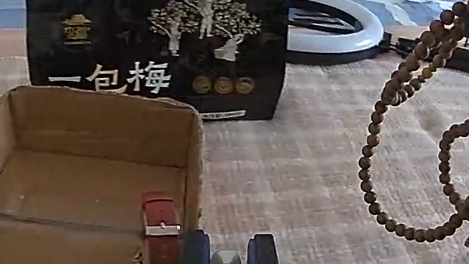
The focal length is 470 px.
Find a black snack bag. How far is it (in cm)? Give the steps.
Location: (200, 38)
Endpoints: (26, 36), (286, 48)
Span in the image = √((286 - 26)² + (48 - 36)²) = 260 px
Actual span ≈ 23.2 cm
Distance = focal length × actual span / span in the image = 470 × 23.2 / 260 = 41.9 cm
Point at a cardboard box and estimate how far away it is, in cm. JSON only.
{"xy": [32, 198], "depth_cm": 33.2}
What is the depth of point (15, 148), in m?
0.37
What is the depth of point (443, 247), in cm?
33.4
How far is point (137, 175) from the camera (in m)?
0.37
